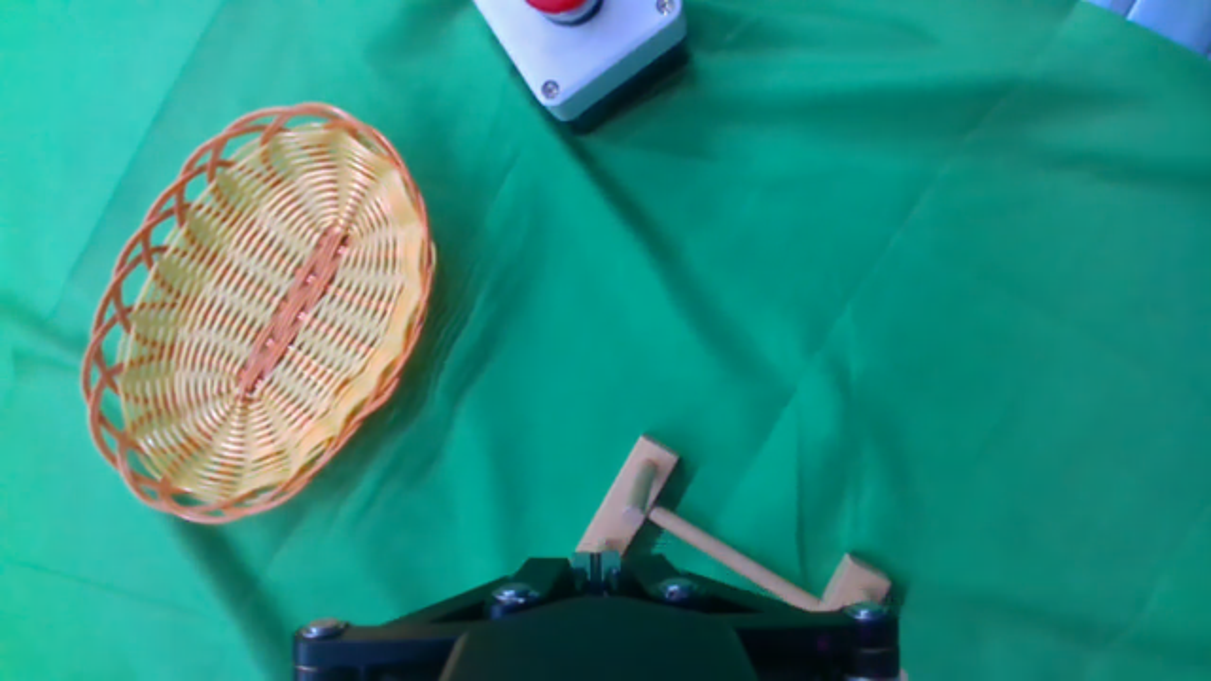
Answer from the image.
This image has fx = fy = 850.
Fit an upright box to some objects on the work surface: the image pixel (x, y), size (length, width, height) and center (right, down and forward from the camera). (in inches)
1. wicker basket: [273, 296]; [8.7, 5.7, 1.4]; [-6.8, -0.3, 17.1] in

